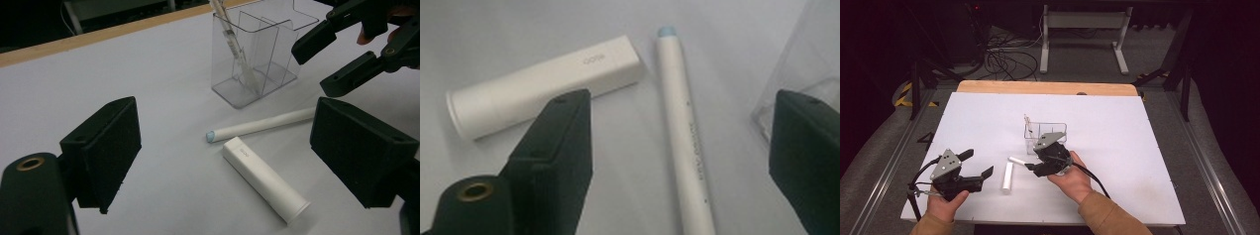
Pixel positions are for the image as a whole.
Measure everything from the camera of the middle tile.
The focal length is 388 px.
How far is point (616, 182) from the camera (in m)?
0.178
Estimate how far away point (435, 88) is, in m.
0.202
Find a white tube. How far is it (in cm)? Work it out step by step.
Pixel: (543, 84)
Edges: (453, 119), (639, 58)
Size in the image = √((639 − 453)² + (119 − 58)²) = 196 px
Actual size ≈ 8.9 cm
Distance = focal length × actual size / size in the image = 388 × 8.9 / 196 = 17.6 cm
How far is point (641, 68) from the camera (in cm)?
19.5
